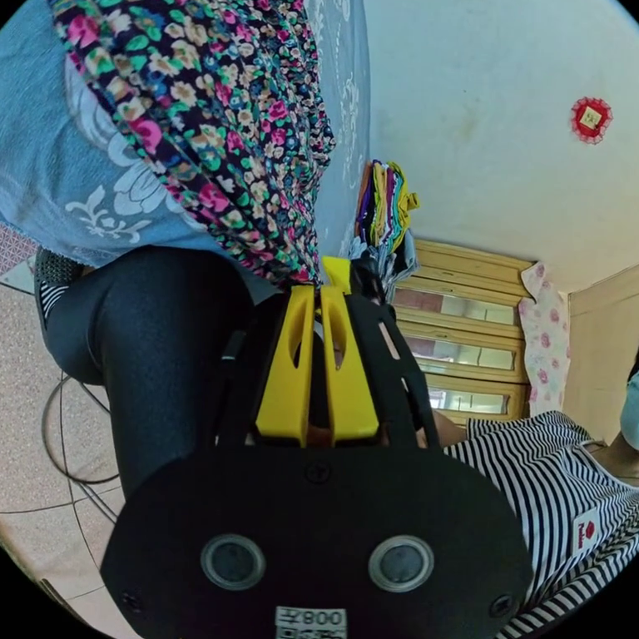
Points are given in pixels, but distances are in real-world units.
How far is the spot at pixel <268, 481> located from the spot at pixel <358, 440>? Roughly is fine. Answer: approx 3 cm
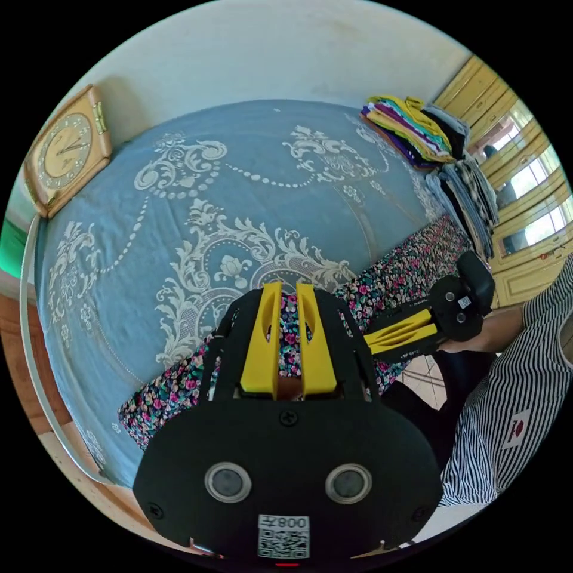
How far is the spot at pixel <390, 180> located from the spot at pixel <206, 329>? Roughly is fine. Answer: approx 62 cm
